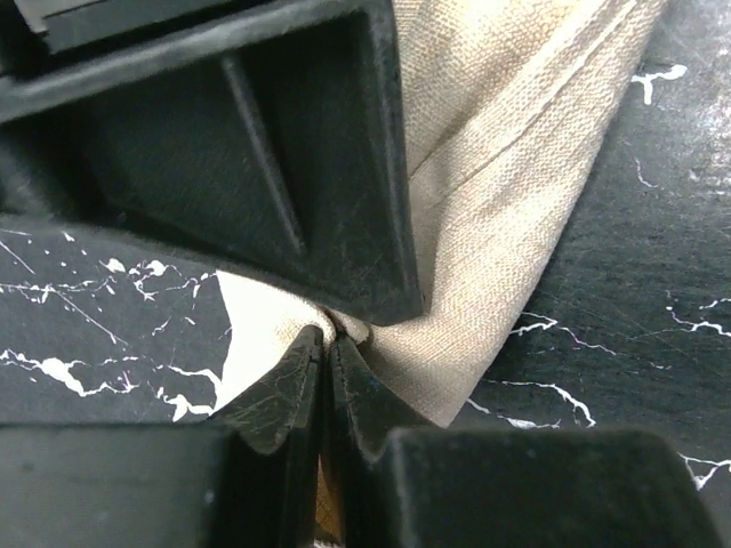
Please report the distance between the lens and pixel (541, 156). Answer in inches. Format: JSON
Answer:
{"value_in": 4.7}
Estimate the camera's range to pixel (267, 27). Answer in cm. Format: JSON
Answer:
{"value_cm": 6.8}
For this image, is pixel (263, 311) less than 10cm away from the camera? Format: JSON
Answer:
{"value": false}
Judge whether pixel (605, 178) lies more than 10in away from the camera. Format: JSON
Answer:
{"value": false}
